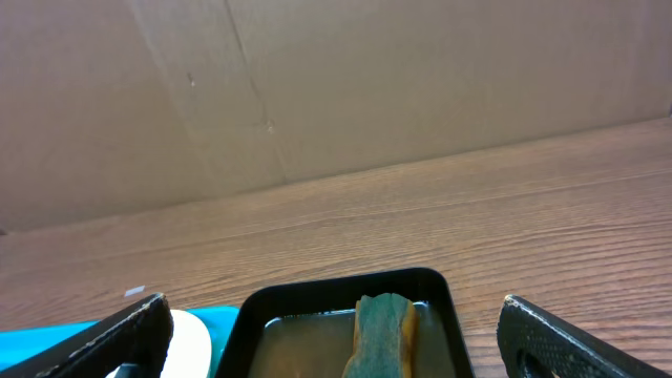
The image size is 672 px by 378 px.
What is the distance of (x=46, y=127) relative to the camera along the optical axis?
0.630m

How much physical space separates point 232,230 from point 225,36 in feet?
0.998

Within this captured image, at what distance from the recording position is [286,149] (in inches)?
24.16

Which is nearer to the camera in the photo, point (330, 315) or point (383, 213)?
point (330, 315)

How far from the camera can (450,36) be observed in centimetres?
50.6

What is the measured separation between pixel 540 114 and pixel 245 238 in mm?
511

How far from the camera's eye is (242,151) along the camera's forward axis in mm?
622

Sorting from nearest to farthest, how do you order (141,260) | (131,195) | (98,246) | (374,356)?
(374,356)
(141,260)
(98,246)
(131,195)

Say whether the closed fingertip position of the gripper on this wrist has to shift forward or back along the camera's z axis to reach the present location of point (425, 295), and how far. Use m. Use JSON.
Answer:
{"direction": "forward", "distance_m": 0.216}

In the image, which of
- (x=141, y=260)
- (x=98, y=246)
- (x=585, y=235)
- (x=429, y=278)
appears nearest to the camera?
(x=429, y=278)

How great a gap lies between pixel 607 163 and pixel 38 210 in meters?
1.056

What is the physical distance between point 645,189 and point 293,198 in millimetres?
478

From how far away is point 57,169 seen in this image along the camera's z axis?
0.676 meters

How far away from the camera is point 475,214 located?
0.430m

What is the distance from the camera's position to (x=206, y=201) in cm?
67.3

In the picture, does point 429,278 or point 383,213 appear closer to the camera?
point 429,278

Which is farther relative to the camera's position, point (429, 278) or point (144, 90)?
point (144, 90)

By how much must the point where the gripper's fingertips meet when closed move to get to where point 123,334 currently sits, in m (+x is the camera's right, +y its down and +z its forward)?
(-0.046, -0.002, -0.020)

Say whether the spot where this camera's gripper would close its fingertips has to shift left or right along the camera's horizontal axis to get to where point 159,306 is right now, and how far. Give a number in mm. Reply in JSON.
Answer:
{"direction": "left", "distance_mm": 46}

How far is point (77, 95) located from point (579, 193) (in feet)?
2.600

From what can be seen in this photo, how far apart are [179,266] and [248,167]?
223 mm

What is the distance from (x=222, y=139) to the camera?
613 millimetres

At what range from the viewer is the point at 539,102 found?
543mm

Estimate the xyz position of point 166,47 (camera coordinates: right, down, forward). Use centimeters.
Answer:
(-26.7, -22.4, 54.1)

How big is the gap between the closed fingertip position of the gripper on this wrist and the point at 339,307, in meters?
0.252

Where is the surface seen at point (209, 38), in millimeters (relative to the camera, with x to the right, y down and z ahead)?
(-193, -233, 530)

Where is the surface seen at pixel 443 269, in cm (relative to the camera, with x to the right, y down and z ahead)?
(11.6, 8.6, 35.7)
